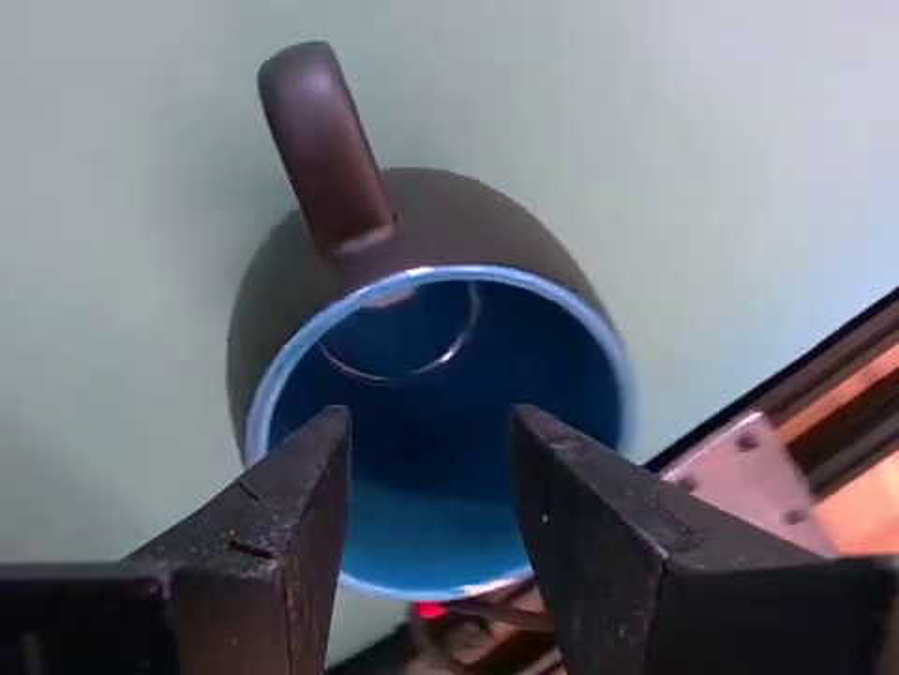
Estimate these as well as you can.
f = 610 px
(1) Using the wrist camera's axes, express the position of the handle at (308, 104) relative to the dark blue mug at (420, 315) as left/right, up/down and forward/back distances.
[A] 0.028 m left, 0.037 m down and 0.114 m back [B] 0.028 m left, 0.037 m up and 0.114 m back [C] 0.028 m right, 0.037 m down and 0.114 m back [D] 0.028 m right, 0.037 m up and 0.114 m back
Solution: B
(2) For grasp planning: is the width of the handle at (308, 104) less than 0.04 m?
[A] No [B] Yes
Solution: B
